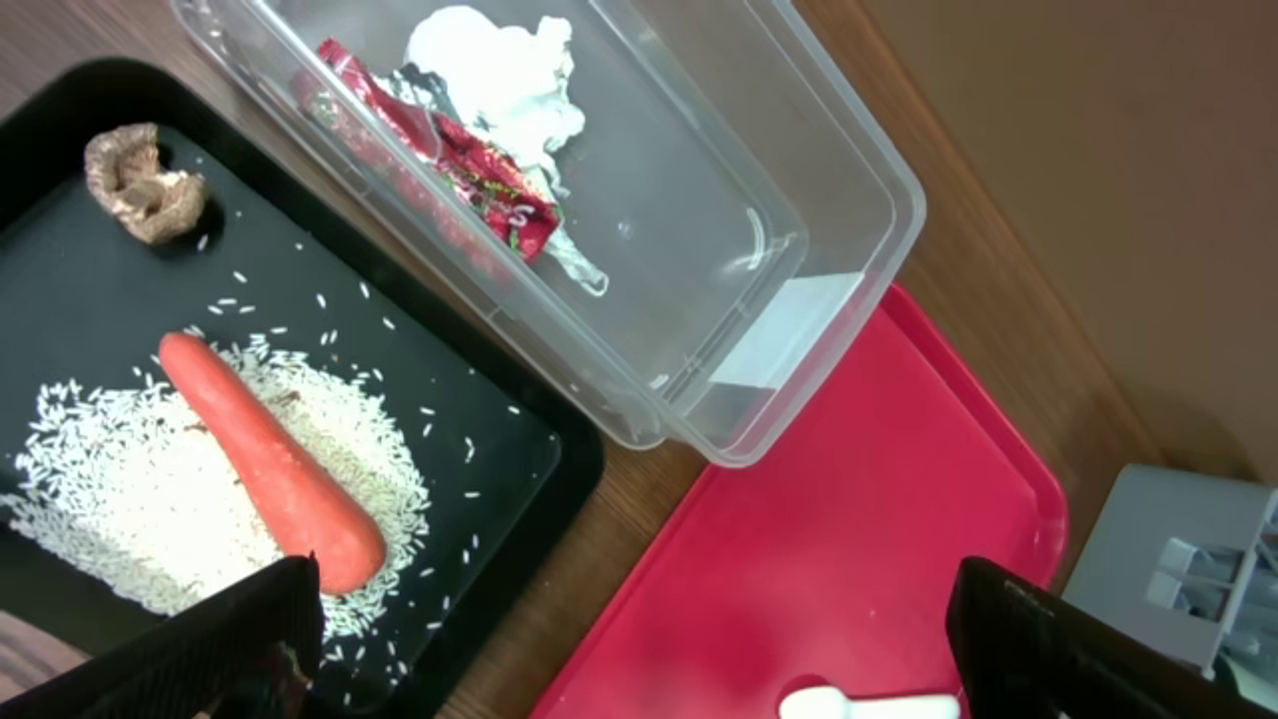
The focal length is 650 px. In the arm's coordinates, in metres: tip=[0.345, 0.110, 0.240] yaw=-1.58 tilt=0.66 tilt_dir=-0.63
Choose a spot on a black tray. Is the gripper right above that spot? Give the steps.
Black tray: pixel (480, 432)
Going straight down, the gripper lands at: (432, 457)
Offset right in the image ~ 0.023 m
Offset up in the image ~ 0.013 m
Image right, in the arm's axes = (cos(yaw), sin(yaw)) = (cos(-1.58), sin(-1.58)) = (-0.009, -1.000)
Image up, in the arm's axes = (-sin(yaw), cos(yaw)) = (1.000, -0.009)
Move = offset right * image right + offset up * image up = 0.023 * (-0.009, -1.000) + 0.013 * (1.000, -0.009) = (0.013, -0.023) m
Target = tip + move = (0.345, 0.110) + (0.013, -0.023) = (0.358, 0.087) m
Length of the move = sqrt(0.013**2 + (-0.023)**2) = 0.026 m
Lined up (within 0.02 m)? 0.026 >= 0.02, so no
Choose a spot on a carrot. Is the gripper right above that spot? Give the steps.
Carrot: pixel (270, 470)
Going straight down, the gripper lands at: (432, 457)
Offset right in the image ~ -0.069 m
Offset up in the image ~ -0.001 m
Image right, in the arm's axes = (cos(yaw), sin(yaw)) = (cos(-1.58), sin(-1.58)) = (-0.009, -1.000)
Image up, in the arm's axes = (-sin(yaw), cos(yaw)) = (1.000, -0.009)
Move = offset right * image right + offset up * image up = -0.069 * (-0.009, -1.000) + (-0.001) * (1.000, -0.009) = (0.000, 0.069) m
Target = tip + move = (0.345, 0.110) + (0.000, 0.069) = (0.345, 0.179) m
Length of the move = sqrt(0.000**2 + 0.069**2) = 0.069 m
Lined up (within 0.02 m)? 0.069 >= 0.02, so no
